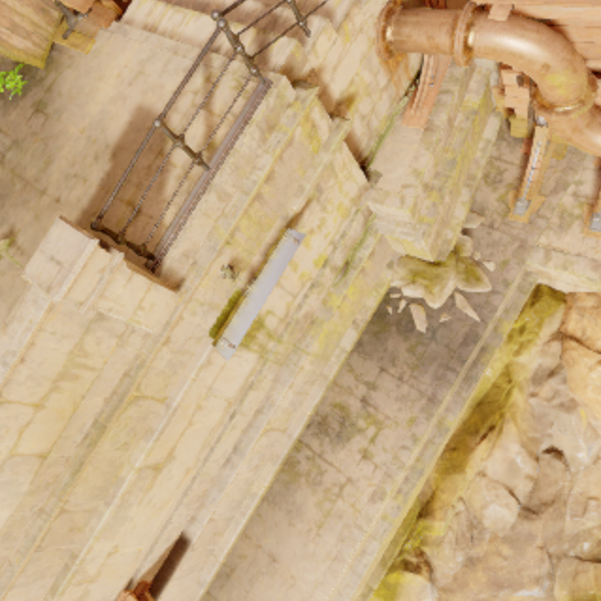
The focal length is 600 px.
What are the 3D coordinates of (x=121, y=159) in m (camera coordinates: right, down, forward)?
(-2.08, -1.63, 6.65)

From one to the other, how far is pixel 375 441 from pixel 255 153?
502 cm

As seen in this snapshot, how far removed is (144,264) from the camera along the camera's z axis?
6086mm

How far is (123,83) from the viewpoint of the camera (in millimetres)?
6991

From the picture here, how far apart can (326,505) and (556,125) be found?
6220 mm

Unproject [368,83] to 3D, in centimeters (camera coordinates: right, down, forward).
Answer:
(85, -285, 785)

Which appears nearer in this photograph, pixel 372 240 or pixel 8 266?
pixel 8 266

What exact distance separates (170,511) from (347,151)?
5.38 metres

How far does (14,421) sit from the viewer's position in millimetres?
5296

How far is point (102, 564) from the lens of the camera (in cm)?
750

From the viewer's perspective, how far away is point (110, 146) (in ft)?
22.2

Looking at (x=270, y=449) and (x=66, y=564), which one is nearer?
(x=66, y=564)

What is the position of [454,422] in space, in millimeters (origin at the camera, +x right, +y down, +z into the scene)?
(2364, 1893, 9955)

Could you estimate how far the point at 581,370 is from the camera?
9615 mm

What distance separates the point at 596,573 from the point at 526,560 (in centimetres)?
109

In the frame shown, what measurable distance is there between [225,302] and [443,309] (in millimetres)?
3986

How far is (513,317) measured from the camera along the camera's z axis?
378 inches

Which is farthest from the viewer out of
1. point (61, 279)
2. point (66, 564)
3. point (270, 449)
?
point (270, 449)

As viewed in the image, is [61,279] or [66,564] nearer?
[61,279]

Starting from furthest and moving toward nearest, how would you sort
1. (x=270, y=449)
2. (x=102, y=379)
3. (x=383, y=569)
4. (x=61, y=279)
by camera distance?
(x=383, y=569)
(x=270, y=449)
(x=102, y=379)
(x=61, y=279)

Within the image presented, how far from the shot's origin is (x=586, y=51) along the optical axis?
25.8 feet

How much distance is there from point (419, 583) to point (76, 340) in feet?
24.5

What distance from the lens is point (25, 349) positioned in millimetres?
4965
